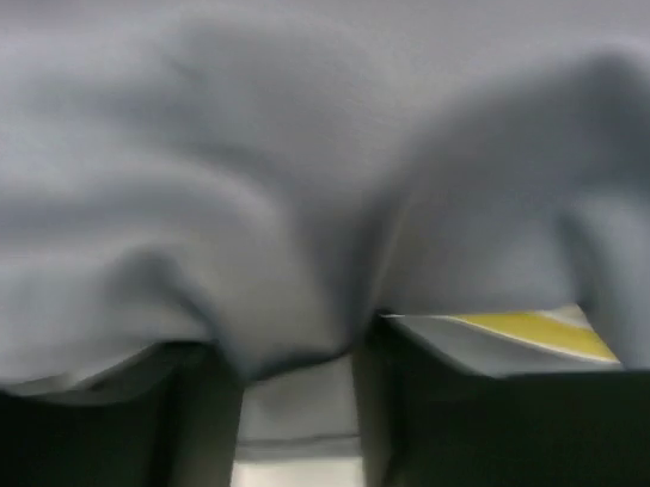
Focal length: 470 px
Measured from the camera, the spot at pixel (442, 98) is 16 centimeters away.
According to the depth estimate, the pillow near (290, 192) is 16 centimeters from the camera.
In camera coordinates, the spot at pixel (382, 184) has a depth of 16 centimeters.
